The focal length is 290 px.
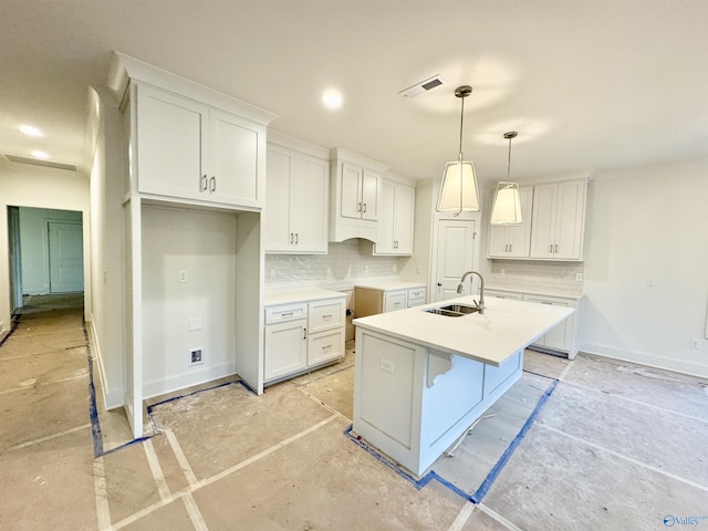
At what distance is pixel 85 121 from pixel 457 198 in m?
3.58

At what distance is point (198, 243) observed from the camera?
2.85 meters

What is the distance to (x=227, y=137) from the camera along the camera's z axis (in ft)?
7.88

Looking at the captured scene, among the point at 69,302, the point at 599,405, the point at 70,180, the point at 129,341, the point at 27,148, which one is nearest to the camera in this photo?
the point at 129,341

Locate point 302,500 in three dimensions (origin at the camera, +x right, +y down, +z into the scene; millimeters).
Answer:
(-291, 1332, 1647)

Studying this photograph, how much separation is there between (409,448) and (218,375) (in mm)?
2149

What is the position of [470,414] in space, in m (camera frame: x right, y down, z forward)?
(0.95, 1.21, 2.37)

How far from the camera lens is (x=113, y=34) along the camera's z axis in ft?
5.41

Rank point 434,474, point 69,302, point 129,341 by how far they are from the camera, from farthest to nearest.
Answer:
point 69,302 > point 129,341 > point 434,474

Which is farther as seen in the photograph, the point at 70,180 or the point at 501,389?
the point at 70,180

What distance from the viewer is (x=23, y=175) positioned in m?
4.40

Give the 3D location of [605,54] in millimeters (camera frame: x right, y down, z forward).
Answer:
(1463, -1225, 1690)

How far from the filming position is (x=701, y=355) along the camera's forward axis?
347 centimetres

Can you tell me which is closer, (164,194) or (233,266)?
(164,194)

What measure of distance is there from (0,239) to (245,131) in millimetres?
4537

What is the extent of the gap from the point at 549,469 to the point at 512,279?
350 cm

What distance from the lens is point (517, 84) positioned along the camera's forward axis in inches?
80.0

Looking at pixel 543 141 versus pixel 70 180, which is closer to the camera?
pixel 543 141

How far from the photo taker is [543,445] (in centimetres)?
218

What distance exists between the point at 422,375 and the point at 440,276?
10.3ft

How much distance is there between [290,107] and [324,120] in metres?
0.35

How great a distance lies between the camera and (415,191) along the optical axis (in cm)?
488

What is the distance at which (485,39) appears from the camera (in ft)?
5.28
